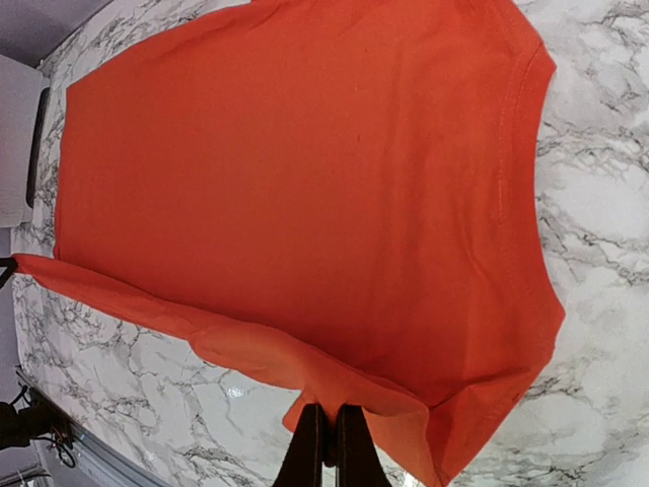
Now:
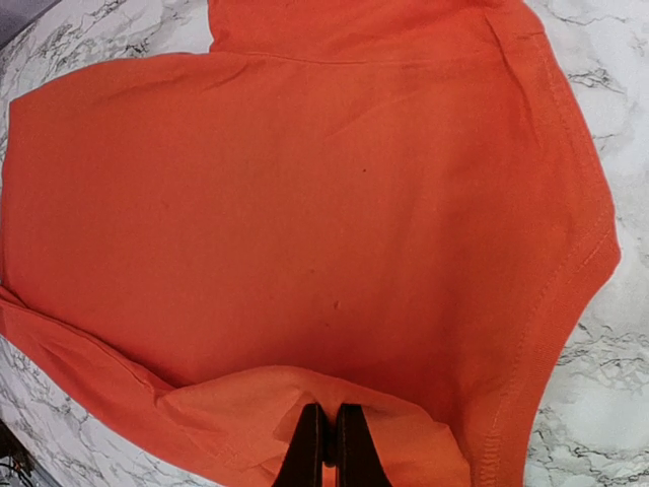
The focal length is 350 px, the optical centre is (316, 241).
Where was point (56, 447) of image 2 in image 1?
[102, 394]
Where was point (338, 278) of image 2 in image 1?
[357, 119]
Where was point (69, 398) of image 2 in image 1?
[121, 322]
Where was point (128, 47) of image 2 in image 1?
[181, 19]
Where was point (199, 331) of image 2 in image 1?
[251, 193]
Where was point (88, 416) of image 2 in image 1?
[140, 333]
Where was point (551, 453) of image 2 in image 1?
[563, 241]
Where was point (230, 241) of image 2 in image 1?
[276, 117]
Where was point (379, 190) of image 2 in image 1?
[377, 58]
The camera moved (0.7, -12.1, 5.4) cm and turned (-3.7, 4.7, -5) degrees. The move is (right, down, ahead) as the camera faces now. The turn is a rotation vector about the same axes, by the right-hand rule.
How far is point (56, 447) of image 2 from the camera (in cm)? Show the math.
In image 1: (102, 394)
Lens distortion: too large to triangulate
Estimated depth ≈ 32.7 cm
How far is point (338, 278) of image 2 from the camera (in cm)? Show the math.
In image 1: (357, 119)
Lens distortion: small
Corrected for the turn = (357, 119) rotated by (3.7, -4.7, 5) degrees = (340, 97)
Parallax in y = 97 − 278 = -181 px
Pixels from centre = 97 − 241 = -144 px
Depth = (focal length × move down − pixels from centre × move ahead) / parallax = (350 × (-12.1) − (-144) × 5.4) / (-181) = (-4235 − (-777.6)) / (-181) = -3457.4 / (-181) = 19.1 cm
